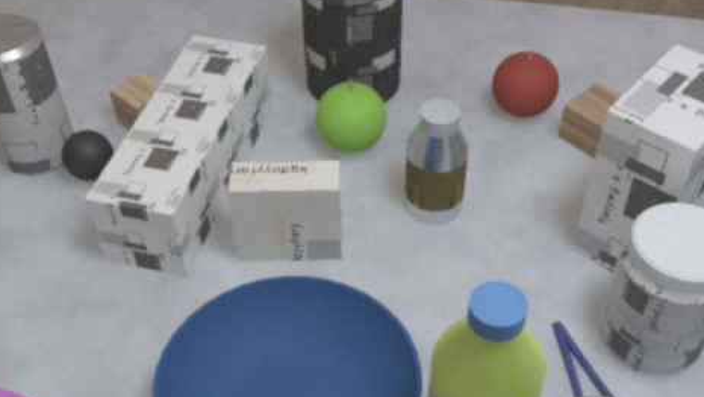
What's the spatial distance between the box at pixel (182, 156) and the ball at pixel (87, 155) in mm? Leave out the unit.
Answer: 103
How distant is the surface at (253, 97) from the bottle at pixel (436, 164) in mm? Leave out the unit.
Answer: 187
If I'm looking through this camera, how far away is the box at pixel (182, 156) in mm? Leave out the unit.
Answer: 677
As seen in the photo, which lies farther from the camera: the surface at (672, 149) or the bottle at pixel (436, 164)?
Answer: bottle at pixel (436, 164)
